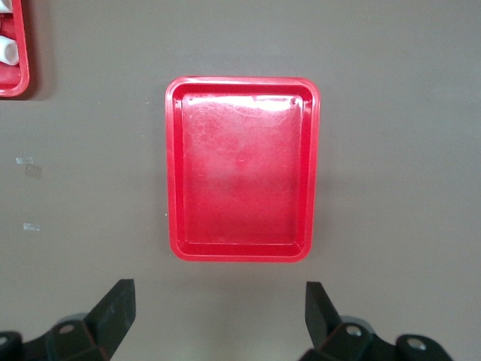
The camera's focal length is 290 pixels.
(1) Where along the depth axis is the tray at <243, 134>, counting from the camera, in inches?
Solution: Looks like 20.9 in.
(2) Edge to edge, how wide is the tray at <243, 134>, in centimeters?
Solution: Looks like 26.3 cm.
